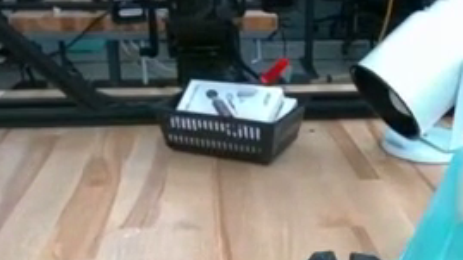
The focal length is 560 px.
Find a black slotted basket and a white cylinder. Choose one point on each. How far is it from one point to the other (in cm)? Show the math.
Black slotted basket: pixel (236, 138), depth ≈ 59.5 cm
White cylinder: pixel (453, 33), depth ≈ 58.3 cm
Offset across the image ≈ 25.1 cm
Depth offset = 59.5 − 58.3 = 1.2 cm
Distance = √(offset across the image² + depth offset²) = √(25.1² + 1.2²) = 25.1 cm
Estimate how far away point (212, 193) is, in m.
0.544
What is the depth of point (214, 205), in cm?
52.0
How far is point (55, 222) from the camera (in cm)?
48.3
